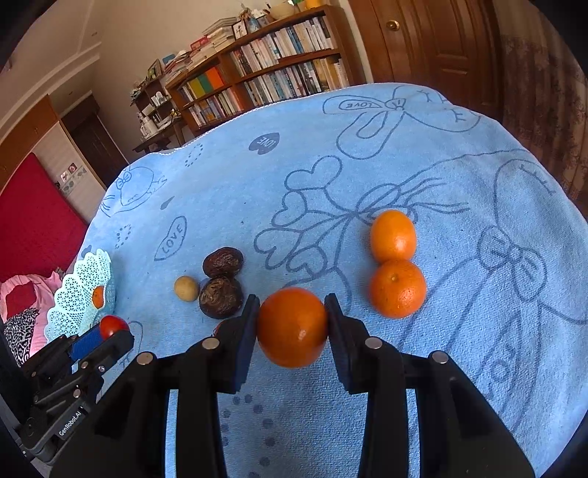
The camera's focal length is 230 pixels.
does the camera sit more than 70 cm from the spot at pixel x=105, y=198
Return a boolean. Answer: False
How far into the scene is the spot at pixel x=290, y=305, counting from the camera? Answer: 10.2 cm
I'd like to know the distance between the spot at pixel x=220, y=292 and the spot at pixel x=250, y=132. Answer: 37.2 cm
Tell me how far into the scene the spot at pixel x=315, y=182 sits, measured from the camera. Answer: 26.0 cm
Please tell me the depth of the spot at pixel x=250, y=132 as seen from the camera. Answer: 43.3 cm
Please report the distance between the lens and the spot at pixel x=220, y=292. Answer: 18.2 cm
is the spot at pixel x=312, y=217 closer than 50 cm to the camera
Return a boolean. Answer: True
